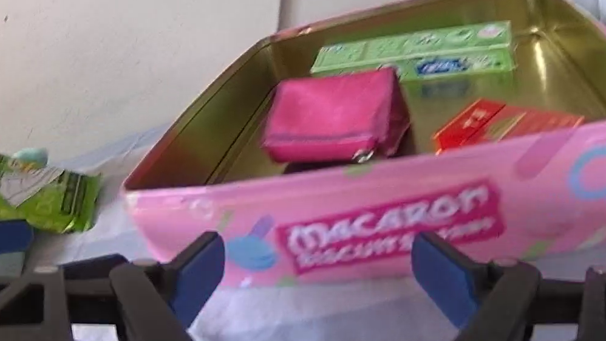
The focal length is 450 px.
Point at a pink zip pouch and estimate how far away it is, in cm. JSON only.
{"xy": [336, 115], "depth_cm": 32.2}
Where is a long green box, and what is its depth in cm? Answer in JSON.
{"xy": [421, 56], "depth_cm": 39.8}
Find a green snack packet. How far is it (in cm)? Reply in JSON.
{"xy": [33, 197], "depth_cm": 35.0}
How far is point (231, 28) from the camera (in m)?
0.517
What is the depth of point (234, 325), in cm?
22.3
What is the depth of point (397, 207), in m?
0.196
